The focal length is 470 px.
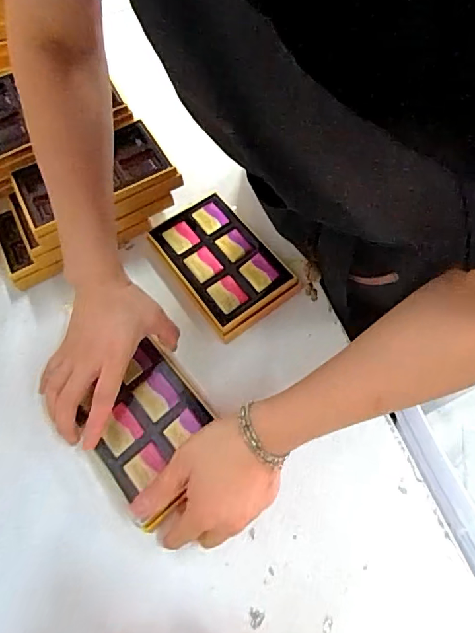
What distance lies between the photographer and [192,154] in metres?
0.599

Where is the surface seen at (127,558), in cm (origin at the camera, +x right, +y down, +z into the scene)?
(-9.0, 20.2, 45.4)

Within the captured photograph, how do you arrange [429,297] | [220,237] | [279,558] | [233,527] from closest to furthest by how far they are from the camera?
1. [429,297]
2. [233,527]
3. [279,558]
4. [220,237]

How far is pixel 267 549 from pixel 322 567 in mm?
49

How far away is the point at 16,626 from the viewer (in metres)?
0.444

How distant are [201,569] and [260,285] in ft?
0.882

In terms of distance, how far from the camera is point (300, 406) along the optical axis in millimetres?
363

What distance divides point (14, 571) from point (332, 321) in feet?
1.213

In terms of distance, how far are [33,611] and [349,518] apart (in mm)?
273

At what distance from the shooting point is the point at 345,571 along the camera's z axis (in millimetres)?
429

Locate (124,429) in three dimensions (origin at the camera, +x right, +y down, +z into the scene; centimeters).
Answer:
(-9.9, 9.7, 46.5)

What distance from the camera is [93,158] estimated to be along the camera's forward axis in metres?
0.410

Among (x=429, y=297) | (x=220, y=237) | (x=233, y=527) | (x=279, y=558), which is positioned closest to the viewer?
(x=429, y=297)

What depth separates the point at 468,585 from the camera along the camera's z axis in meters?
0.406

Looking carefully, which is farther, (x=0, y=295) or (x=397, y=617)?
(x=0, y=295)

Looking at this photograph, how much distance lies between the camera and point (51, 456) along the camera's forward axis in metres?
0.504

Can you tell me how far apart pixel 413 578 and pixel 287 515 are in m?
0.116

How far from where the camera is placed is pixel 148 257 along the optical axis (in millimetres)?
579

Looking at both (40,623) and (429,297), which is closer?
(429,297)

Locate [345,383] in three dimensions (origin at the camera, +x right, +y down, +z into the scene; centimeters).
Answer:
(8.2, 4.5, 35.1)

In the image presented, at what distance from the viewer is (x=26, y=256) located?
0.570m

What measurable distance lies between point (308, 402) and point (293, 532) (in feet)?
0.493

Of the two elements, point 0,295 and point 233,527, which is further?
point 0,295
